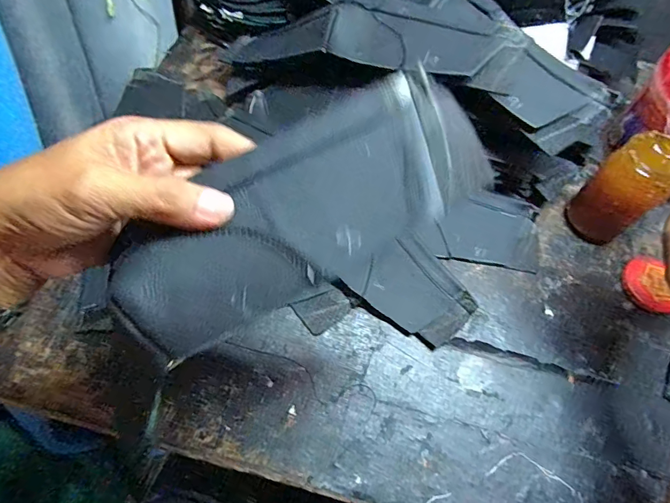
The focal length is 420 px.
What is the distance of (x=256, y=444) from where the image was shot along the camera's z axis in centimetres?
34.5

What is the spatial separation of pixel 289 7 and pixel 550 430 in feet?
1.73

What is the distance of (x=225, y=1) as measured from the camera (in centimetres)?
50.7

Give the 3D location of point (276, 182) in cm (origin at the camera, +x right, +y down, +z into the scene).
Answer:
(-2.8, -3.3, 20.5)

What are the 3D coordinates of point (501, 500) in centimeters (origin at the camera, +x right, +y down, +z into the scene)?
(13.2, 19.8, 33.8)

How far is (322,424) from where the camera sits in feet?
1.16

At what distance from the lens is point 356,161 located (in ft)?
0.66

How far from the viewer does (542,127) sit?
14.78 inches

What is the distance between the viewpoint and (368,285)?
0.40 meters

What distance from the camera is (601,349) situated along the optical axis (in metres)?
0.40

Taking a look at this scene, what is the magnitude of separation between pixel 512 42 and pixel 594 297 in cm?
25.8

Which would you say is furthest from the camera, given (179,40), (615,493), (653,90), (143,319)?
(179,40)

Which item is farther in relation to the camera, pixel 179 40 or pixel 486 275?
pixel 179 40

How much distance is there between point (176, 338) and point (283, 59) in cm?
33.8

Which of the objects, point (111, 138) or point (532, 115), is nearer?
point (111, 138)

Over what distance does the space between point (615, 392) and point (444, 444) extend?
167mm

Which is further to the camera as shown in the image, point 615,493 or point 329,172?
point 615,493

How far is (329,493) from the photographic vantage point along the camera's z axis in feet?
1.09

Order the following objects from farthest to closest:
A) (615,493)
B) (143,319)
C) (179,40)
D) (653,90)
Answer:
(179,40) → (653,90) → (615,493) → (143,319)

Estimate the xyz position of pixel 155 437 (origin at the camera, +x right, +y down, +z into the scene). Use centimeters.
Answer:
(-14.1, 14.7, 33.5)

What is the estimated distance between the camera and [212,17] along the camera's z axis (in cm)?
52.8

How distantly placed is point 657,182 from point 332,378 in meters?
0.34

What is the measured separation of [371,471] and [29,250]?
0.936ft
